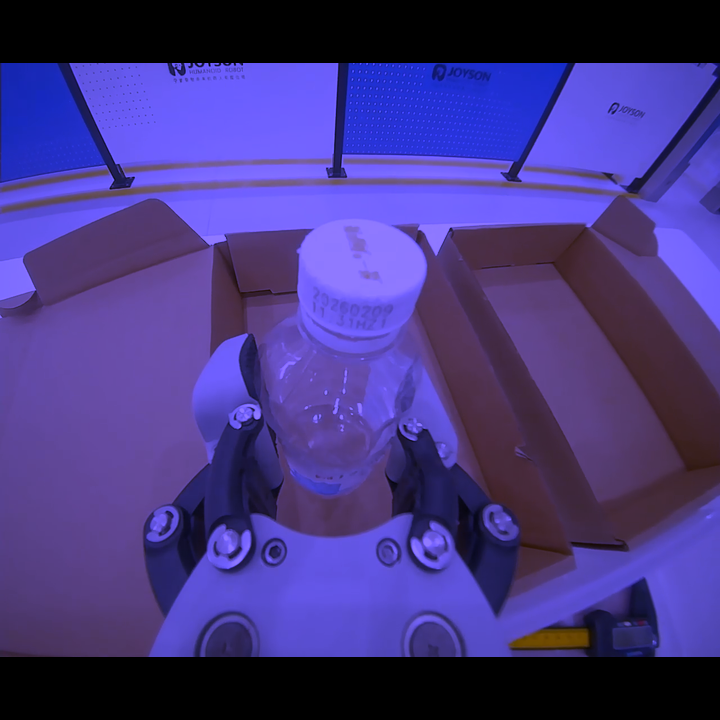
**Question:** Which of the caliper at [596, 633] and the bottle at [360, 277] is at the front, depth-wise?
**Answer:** The bottle.

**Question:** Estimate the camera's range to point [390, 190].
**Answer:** 191.9 centimetres.

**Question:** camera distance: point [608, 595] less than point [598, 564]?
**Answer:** Yes.

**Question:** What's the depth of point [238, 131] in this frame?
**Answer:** 163.5 centimetres.

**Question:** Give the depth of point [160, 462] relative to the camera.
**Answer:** 17.2 centimetres.

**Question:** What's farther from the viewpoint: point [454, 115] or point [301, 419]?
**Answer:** Point [454, 115].

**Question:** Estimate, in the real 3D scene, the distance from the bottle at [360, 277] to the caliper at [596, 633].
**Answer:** 31.5 centimetres.

